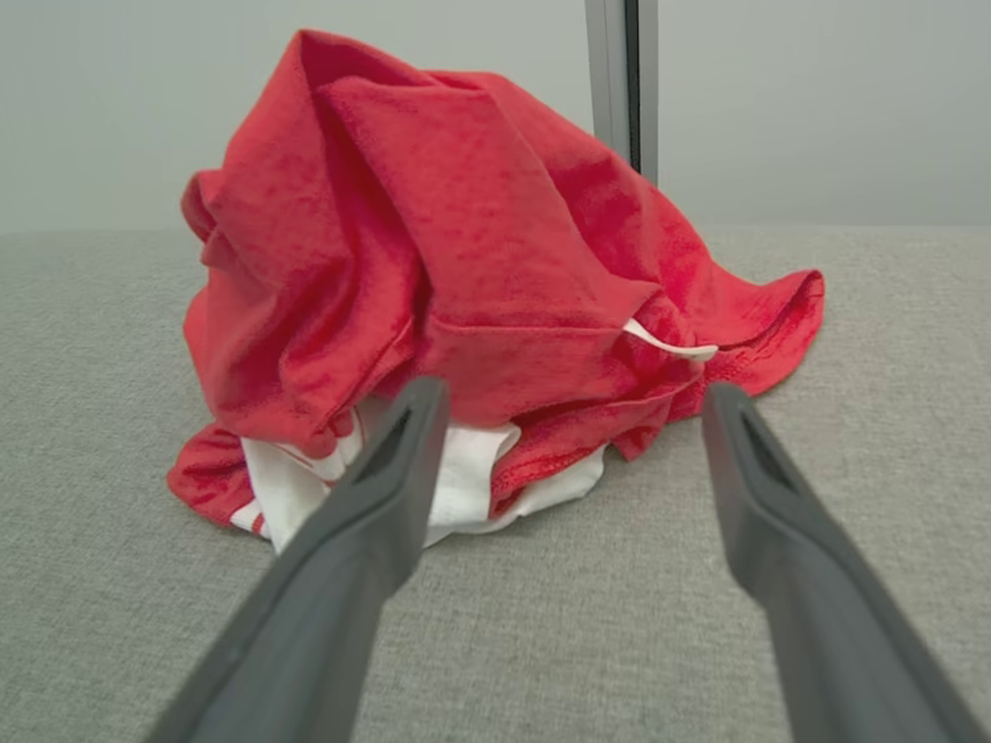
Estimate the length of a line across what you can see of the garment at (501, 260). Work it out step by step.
True size: about 13.1 cm
Edges: (490, 522), (509, 82)
Size in pixels = sqrt((509 - 490)^2 + (522 - 82)^2) = 440 px
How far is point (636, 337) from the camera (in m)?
0.198
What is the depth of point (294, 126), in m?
0.157
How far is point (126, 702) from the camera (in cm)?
17.0
